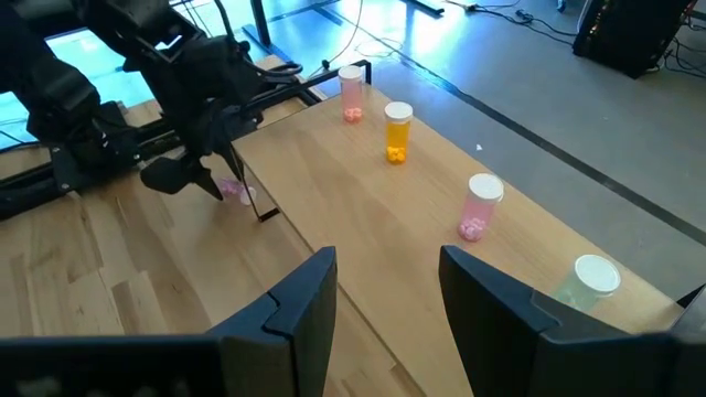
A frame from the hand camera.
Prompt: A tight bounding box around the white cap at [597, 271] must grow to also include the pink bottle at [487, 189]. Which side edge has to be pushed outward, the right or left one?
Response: Left

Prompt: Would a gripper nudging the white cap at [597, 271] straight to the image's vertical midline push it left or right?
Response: Left

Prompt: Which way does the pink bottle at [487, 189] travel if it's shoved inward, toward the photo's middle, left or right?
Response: Left

